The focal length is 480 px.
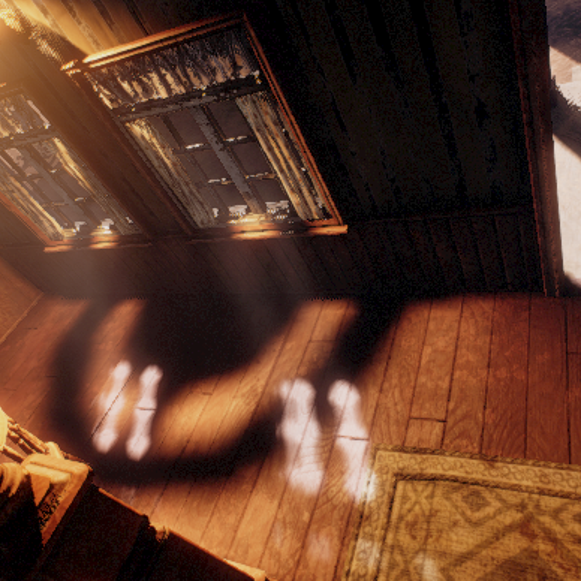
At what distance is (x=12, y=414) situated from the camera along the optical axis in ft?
17.1

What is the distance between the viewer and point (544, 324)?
3.26 m

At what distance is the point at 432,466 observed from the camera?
299cm

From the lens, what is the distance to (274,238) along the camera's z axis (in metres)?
4.06

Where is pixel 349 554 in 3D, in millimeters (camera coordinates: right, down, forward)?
(361, 1509, 2903)

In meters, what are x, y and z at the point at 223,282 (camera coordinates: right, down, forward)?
(-0.64, -0.10, 4.88)

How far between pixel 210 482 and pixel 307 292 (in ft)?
5.75

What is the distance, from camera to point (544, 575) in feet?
7.87

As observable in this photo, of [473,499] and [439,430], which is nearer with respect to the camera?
[473,499]

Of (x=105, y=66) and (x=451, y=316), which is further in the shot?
(x=451, y=316)

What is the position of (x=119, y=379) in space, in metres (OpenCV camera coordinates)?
(-1.58, 0.81, 4.83)

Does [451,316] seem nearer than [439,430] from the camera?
No

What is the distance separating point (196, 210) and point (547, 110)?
2.80 m

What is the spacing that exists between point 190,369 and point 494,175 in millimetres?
3079

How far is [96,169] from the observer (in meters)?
4.12

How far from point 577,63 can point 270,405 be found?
7091 millimetres

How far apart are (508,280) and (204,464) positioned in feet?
8.70

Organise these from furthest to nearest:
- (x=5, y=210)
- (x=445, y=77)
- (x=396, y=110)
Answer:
(x=5, y=210) → (x=396, y=110) → (x=445, y=77)

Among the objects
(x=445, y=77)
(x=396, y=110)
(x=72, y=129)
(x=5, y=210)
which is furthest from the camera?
(x=5, y=210)

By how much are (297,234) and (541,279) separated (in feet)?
6.11

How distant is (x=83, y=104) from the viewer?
12.0 ft

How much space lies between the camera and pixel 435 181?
304 centimetres

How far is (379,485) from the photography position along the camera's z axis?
3.07 metres
